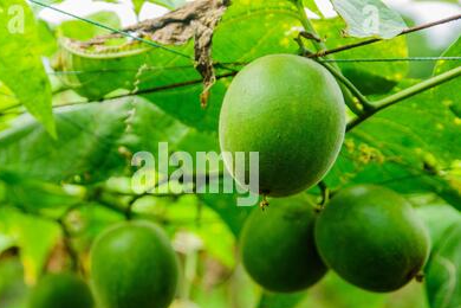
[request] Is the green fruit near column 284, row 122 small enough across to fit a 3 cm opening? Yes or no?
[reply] no
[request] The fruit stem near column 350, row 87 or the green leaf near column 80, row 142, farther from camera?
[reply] green leaf
